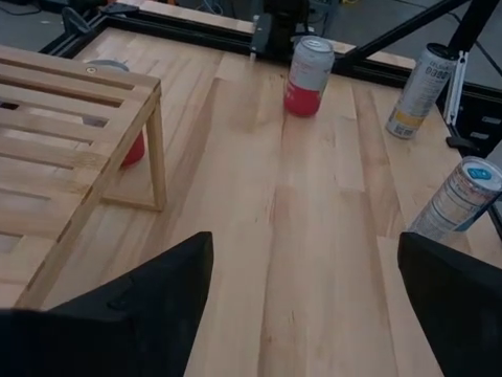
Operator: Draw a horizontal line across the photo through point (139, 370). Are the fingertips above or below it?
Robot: Above.
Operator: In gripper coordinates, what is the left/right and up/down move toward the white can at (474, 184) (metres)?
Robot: Right 0.188 m / down 0.056 m.
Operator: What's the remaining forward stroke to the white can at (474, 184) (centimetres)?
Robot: 23.2 cm.
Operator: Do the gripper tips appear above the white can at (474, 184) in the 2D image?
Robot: No.
